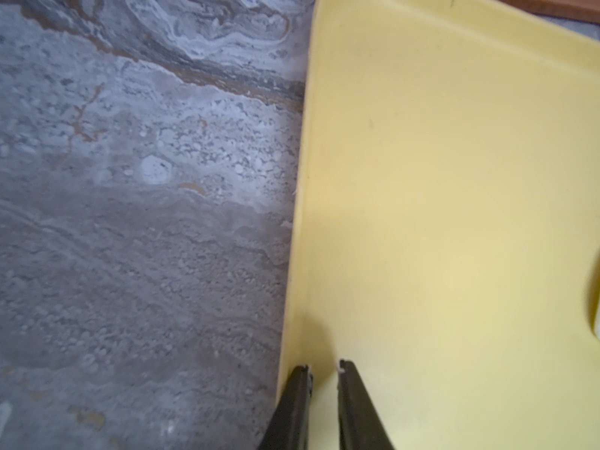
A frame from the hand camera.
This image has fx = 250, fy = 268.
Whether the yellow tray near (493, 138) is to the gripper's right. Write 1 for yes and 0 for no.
1
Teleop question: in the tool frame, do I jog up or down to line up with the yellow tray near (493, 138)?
up
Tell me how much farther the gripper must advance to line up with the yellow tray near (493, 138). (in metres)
0.068
